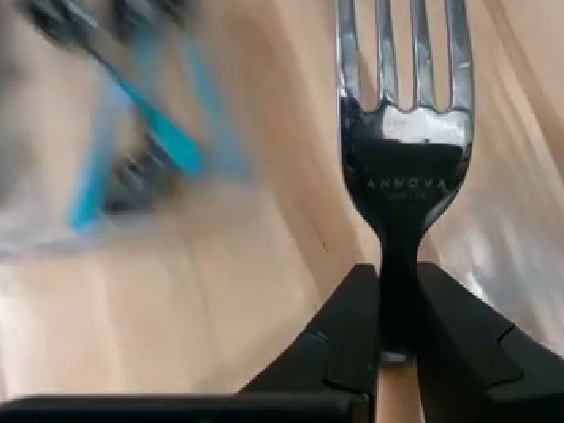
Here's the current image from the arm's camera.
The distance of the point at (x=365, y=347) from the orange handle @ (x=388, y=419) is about 24.9 cm.
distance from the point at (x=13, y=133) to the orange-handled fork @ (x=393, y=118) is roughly 39.7 cm
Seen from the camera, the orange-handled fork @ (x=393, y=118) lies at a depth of 9.6 cm.
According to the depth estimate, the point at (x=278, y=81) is 36.4 cm from the camera.
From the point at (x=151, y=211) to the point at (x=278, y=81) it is 12.8 cm.
